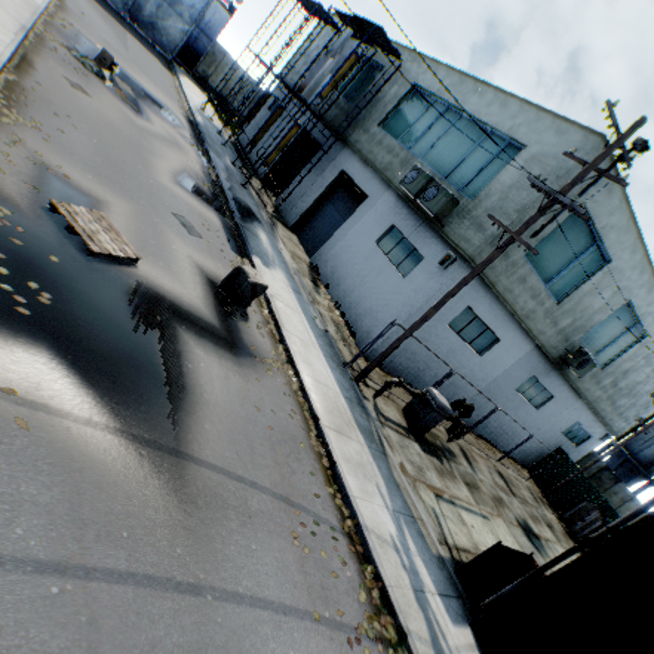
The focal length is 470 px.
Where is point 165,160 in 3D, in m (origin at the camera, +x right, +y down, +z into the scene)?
(-5.68, -5.73, 17.63)

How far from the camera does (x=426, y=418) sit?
611 inches

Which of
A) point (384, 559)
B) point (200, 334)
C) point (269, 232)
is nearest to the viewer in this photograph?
point (384, 559)

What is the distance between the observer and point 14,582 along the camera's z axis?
152 inches

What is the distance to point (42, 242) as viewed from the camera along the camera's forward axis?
808 cm

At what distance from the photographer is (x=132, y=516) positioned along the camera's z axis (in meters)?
5.22

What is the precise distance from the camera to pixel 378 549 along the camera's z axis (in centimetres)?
821

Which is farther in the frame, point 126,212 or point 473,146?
point 473,146

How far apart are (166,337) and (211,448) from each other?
2527mm

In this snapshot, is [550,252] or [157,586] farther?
[550,252]

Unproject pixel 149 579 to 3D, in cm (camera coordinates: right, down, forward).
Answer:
(-188, 268, 476)

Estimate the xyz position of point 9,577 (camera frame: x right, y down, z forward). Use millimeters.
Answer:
(-2714, 2149, 3850)

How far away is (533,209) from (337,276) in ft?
26.7

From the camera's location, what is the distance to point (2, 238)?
7381 millimetres

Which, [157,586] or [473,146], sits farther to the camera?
[473,146]

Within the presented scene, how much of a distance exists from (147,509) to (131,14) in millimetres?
43388

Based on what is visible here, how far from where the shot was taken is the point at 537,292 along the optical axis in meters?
17.9

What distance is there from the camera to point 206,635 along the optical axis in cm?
472

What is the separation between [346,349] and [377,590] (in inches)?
386

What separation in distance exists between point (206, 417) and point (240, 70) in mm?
42365

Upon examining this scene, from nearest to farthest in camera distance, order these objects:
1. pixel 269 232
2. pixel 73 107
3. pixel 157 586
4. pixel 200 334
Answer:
pixel 157 586 → pixel 200 334 → pixel 73 107 → pixel 269 232

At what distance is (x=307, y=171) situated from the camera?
24.9m

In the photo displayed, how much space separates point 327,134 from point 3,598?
26.9 meters
